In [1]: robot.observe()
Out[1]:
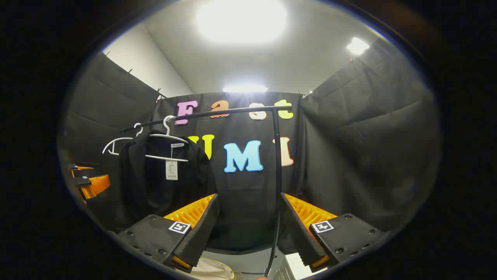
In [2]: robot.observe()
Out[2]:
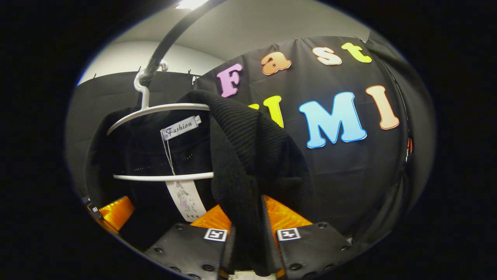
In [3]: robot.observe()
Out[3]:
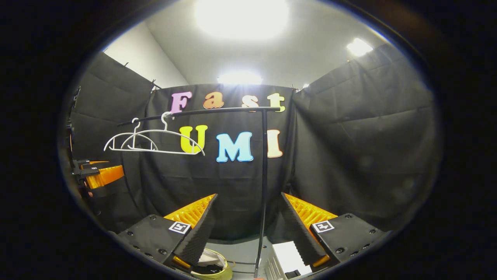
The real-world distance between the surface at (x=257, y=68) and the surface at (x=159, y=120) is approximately 226 cm.
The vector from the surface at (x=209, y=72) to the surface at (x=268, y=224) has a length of 329 cm.
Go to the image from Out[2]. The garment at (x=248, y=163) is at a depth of 11 cm.
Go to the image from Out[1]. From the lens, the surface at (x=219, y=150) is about 109 cm away.
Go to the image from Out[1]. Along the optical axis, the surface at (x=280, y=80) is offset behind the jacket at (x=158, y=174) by 208 cm.
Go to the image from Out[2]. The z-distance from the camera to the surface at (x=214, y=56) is 185 cm.
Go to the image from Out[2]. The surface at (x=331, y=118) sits 54 cm from the camera.
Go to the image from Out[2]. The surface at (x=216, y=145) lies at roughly 11 cm from the camera.
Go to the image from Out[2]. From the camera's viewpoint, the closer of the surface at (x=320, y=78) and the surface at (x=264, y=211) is the surface at (x=264, y=211).
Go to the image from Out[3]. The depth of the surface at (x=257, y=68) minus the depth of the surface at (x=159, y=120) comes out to 119 cm.
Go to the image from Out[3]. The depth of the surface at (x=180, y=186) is 94 cm.
